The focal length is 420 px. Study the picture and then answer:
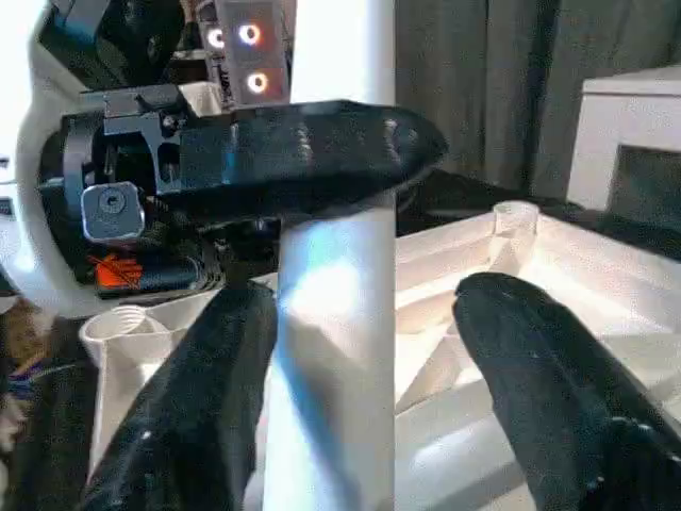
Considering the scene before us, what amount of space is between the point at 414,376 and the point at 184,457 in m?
0.272

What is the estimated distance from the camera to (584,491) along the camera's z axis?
0.066m

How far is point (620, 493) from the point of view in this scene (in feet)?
0.201

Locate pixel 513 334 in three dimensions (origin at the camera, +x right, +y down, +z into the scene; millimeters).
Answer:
(34, 15, 82)

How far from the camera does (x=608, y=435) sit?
0.062m

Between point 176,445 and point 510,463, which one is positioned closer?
point 176,445

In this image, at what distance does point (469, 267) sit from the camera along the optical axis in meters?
0.481

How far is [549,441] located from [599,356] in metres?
0.018

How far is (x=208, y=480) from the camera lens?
0.063m

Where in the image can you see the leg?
[330, 319]

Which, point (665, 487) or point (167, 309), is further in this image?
point (167, 309)

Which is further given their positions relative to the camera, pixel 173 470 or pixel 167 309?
pixel 167 309

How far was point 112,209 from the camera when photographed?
0.110 metres

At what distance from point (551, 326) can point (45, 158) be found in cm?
13.5

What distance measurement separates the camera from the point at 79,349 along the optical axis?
1.295 feet

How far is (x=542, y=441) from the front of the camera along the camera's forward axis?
7.5cm

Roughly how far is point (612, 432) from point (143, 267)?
0.122m

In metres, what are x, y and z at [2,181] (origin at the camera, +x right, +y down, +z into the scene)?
(-0.089, -0.020, 0.109)
